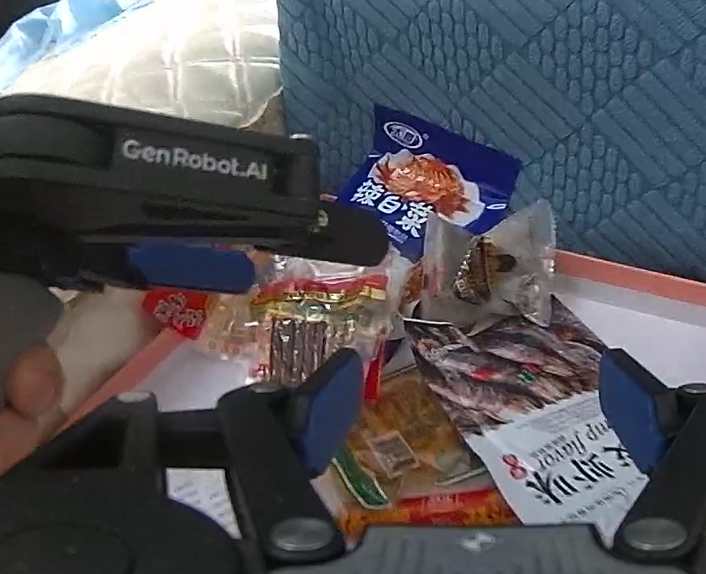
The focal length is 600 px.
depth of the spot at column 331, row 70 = 0.416 metres
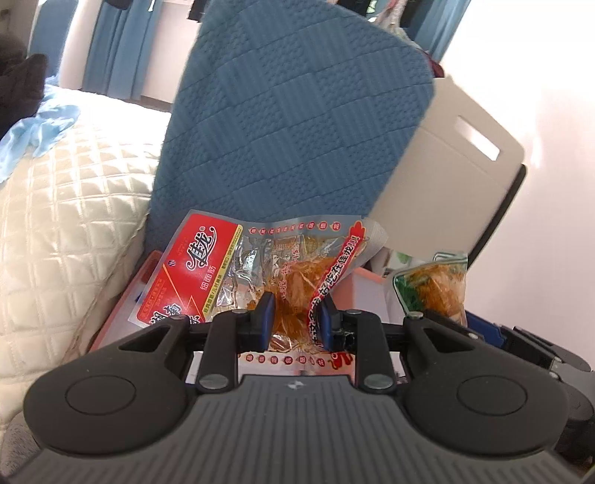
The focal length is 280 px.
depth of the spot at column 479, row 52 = 0.942 metres
